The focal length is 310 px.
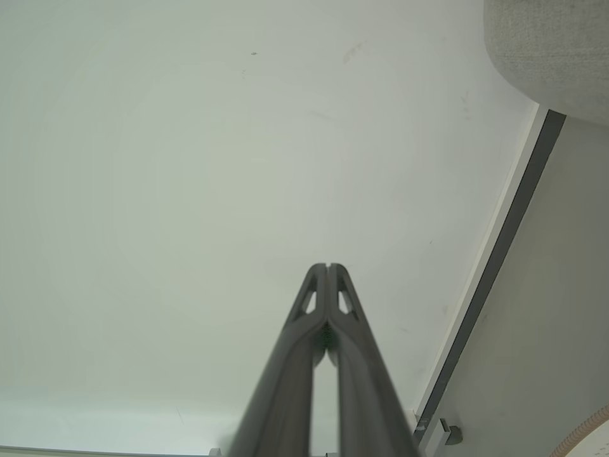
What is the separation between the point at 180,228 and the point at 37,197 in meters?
0.28

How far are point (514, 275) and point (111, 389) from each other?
3.782 ft

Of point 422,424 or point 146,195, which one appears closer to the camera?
point 146,195

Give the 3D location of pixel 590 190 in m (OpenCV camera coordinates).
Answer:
(0.501, -0.069, 0.498)

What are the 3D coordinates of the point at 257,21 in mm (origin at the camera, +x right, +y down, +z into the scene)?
(-74, -325, 518)

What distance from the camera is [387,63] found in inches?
21.19

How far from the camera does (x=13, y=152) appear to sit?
610mm

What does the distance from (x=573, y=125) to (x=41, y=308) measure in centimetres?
123.5

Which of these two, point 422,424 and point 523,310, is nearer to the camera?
point 523,310

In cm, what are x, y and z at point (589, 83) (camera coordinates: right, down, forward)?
(20.4, -10.6, 20.8)

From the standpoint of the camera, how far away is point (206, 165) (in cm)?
62.4

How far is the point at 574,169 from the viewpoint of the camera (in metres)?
0.54

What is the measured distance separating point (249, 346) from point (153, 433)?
1.827 feet

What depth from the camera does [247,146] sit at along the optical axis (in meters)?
0.61

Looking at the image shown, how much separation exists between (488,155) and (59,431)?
59.73 inches

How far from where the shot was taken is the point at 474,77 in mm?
541

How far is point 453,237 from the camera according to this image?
68.5 centimetres

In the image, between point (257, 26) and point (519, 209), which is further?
point (519, 209)

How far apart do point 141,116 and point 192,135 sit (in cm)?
8.9

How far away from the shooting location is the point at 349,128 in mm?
588

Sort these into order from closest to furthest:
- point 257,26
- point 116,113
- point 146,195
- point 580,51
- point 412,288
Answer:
point 580,51 → point 257,26 → point 116,113 → point 146,195 → point 412,288

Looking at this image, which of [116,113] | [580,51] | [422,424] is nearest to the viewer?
[580,51]

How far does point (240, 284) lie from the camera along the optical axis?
0.75 m
